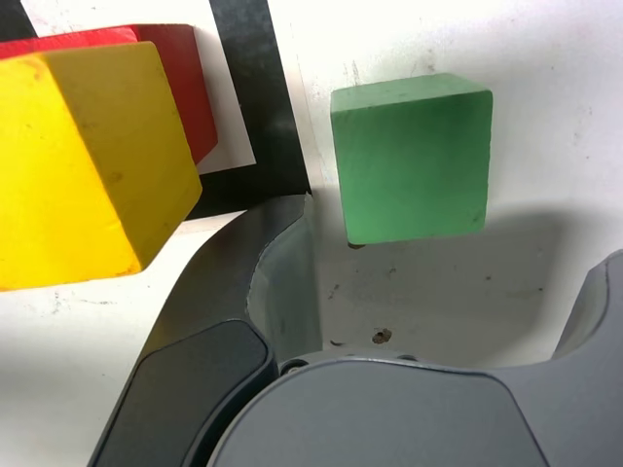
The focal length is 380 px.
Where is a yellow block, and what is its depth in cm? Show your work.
Position in the image: (100, 184)
Endpoints: (81, 48), (104, 276)
Span in pixels = √((104 − 81)² + (276 − 48)²) = 229 px
Physical span ≈ 4.1 cm
Distance from the camera = focal length × physical span ÷ span in pixels = 380 × 4.1 ÷ 229 = 6.8 cm
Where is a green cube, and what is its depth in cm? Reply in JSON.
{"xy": [412, 138], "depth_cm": 9.9}
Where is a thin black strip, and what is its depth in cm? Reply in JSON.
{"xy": [16, 26], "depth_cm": 12.8}
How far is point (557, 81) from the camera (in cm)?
12.6
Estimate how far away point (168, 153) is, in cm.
9.0
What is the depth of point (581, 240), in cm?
15.4
